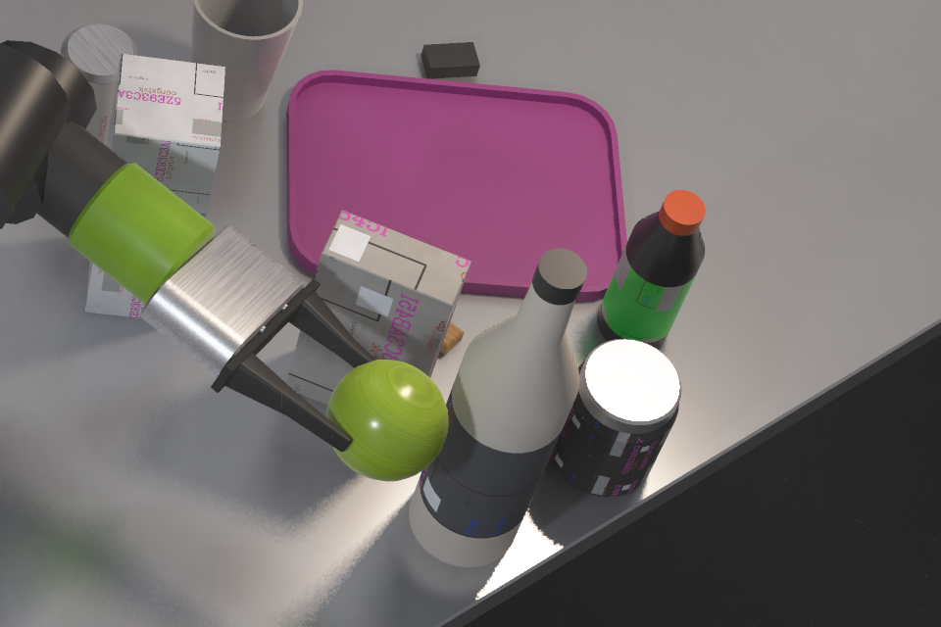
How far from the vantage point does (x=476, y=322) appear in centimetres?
199.8

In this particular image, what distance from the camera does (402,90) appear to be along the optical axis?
2103 mm

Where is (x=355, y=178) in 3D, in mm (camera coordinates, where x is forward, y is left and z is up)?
(2046, 85, 100)

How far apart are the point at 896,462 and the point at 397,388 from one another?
1.264 m

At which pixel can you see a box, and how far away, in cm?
(379, 302), 182.1 cm

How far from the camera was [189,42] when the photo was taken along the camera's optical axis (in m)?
2.091

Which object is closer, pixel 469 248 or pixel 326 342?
pixel 326 342

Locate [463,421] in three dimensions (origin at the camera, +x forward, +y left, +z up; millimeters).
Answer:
(1760, 5, -69)

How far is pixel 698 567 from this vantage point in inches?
107.57

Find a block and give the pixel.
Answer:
[450,60]

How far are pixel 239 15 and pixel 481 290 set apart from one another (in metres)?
0.274

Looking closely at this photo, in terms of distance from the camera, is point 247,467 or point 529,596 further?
point 529,596

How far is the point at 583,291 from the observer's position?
2018mm

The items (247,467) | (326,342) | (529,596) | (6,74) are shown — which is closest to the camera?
(6,74)

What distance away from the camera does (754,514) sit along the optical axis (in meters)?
2.781

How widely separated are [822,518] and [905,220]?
28.23 inches

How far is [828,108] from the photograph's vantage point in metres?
2.185

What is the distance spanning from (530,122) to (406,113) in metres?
0.097

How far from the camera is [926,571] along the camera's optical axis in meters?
2.785
